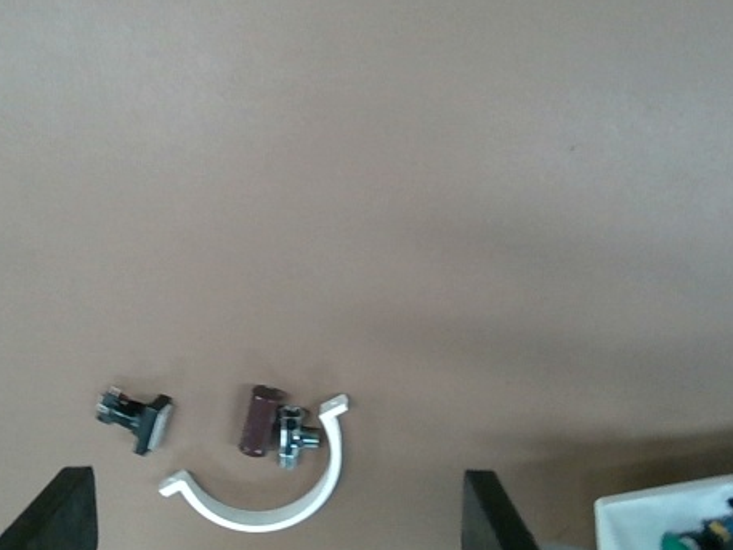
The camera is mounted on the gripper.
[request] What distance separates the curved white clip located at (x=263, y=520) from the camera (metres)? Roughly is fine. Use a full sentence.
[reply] From the lens, the curved white clip located at (x=263, y=520) is about 0.61 metres away.
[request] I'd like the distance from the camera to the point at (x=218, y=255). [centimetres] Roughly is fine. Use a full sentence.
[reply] Looking through the camera, the point at (x=218, y=255) is about 55 centimetres away.
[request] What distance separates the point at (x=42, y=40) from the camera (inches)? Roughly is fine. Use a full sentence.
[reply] Seen from the camera, the point at (x=42, y=40) lies at a depth of 20 inches.
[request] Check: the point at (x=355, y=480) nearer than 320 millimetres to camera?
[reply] no
